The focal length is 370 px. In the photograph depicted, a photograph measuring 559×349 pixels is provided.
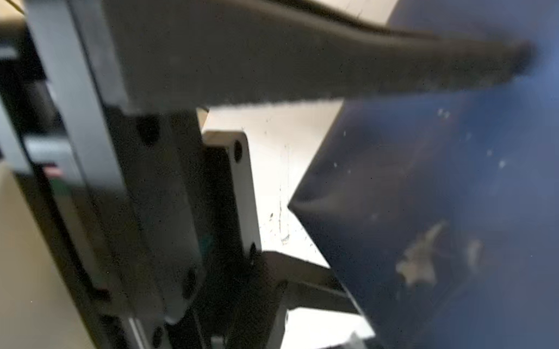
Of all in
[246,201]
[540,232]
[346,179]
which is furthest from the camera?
[246,201]

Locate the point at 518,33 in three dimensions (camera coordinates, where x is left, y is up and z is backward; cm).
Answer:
(-5.1, 2.7, -7.8)

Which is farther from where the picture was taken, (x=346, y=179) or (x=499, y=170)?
(x=346, y=179)

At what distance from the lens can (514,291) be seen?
0.207 feet

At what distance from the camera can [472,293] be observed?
0.069 meters

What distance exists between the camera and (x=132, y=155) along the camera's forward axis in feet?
0.254

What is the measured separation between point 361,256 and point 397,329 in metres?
0.021

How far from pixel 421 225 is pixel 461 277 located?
0.051 ft

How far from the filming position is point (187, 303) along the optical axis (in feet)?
0.326

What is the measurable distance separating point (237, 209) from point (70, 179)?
59 mm

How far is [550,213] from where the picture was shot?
6.2cm

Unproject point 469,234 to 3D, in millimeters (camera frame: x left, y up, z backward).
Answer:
(-40, -12, -73)

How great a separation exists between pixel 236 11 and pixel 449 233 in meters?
0.059

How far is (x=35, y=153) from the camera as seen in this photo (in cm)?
7.9

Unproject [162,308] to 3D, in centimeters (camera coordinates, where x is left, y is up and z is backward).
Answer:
(2.9, -3.2, -9.1)

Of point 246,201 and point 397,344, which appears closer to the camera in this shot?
point 397,344

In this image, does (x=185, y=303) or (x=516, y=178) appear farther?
(x=185, y=303)

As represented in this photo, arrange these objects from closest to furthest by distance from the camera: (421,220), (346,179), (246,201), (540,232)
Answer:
(540,232) < (421,220) < (346,179) < (246,201)

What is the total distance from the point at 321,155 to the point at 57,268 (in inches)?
3.20

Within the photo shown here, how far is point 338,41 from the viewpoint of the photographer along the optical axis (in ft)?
0.228

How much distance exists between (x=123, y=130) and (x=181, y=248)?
1.35 inches

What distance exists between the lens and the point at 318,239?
11.0cm

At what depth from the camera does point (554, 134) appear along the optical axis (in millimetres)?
66
